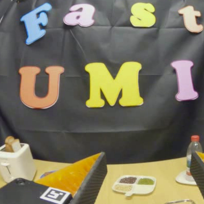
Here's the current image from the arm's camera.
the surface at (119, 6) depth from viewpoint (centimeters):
99
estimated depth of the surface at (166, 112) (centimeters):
95
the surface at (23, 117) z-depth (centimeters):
99
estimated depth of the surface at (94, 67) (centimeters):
99
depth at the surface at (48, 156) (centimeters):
98
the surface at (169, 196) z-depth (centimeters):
45
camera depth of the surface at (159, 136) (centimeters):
95
